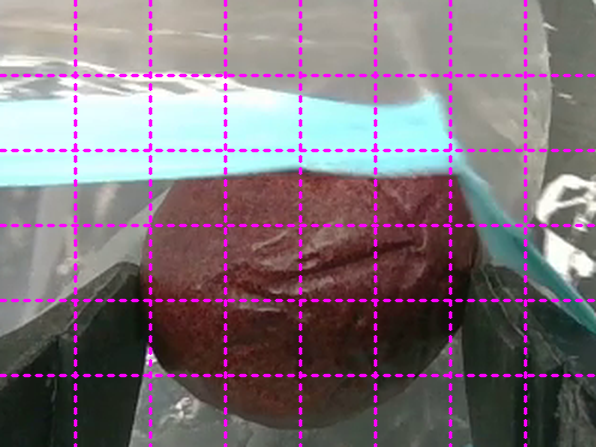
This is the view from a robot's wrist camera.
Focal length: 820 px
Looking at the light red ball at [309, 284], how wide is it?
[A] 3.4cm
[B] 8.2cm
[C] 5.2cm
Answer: C
